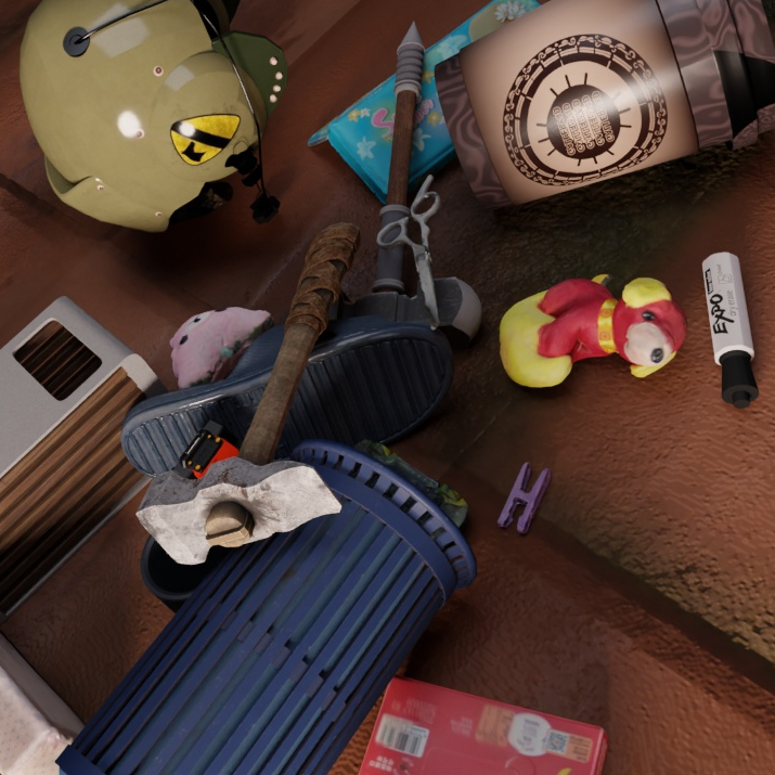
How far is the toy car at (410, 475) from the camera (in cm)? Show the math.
Edge pixels: (362, 440), (466, 522)
Physical size across the line of sight ≈ 9.2 cm
Apparent size = √((466 - 362)² + (522 - 440)²) = 132 px
Focal length ≈ 990 px
Distance = focal length × physical size / apparent size = 990 × 9.2 / 132 = 69.0 cm
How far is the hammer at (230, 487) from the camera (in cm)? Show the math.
Edge pixels: (358, 232), (152, 537)
Physical size across the line of sight ≈ 24.2 cm
Apparent size = √((358 - 152)² + (537 - 232)²) = 368 px
Distance = focal length × physical size / apparent size = 990 × 24.2 / 368 = 65.1 cm
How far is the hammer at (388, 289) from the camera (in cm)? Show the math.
Edge pixels: (413, 23), (361, 316)
Physical size across the line of sight ≈ 25.2 cm
Apparent size = √((413 - 361)² + (316 - 23)²) = 298 px
Distance = focal length × physical size / apparent size = 990 × 25.2 / 298 = 83.7 cm
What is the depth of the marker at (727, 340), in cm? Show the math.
Edge pixels: (718, 252), (744, 408)
Physical size across the line of sight ≈ 10.9 cm
Apparent size = √((744 - 718)² + (408 - 252)²) = 158 px
Distance = focal length × physical size / apparent size = 990 × 10.9 / 158 = 68.3 cm
